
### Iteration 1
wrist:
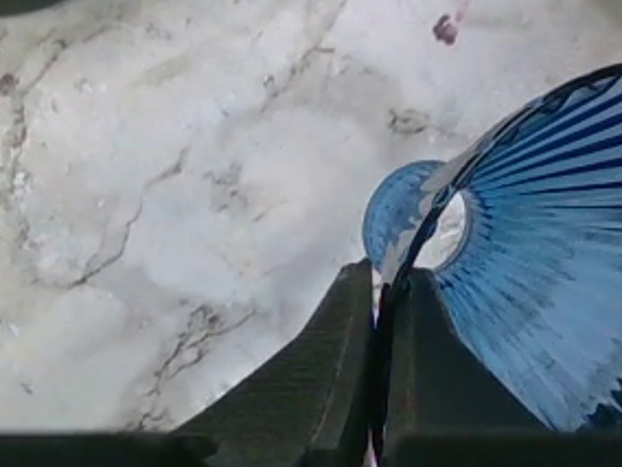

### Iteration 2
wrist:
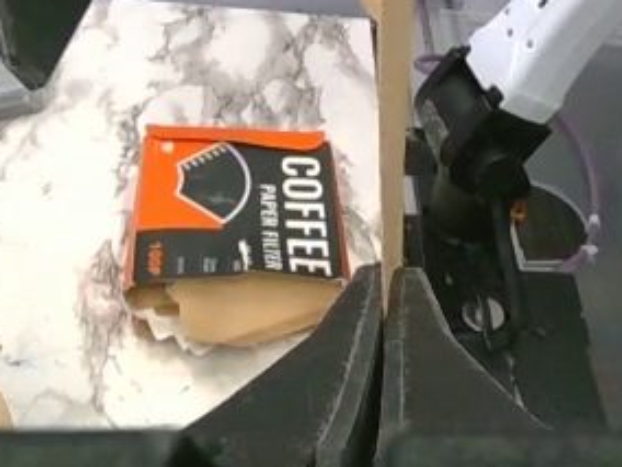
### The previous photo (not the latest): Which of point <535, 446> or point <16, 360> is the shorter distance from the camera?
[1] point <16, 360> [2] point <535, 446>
2

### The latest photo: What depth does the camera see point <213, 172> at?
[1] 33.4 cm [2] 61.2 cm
2

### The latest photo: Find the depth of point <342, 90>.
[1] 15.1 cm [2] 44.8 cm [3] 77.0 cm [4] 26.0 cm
3

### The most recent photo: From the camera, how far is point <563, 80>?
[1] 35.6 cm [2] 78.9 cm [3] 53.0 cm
3

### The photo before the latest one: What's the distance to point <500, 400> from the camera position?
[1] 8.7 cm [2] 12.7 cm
1

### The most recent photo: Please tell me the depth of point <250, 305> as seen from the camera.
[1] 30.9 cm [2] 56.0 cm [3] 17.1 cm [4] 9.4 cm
2

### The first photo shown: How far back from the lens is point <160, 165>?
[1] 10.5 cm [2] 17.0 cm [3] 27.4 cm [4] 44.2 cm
3

